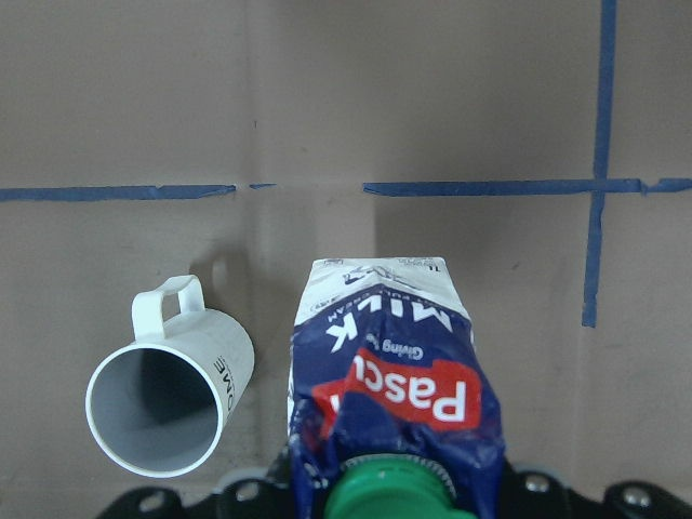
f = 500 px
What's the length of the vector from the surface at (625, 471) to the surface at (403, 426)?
Around 0.362 m

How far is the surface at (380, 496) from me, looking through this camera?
Around 0.110 m

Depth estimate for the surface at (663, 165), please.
Around 0.354 m

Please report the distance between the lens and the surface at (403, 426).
Around 0.125 m

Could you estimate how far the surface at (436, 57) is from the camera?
Around 0.346 m

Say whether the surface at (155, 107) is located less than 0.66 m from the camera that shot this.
Yes

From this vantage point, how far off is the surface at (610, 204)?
Around 0.360 m

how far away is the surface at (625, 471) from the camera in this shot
Around 0.395 m

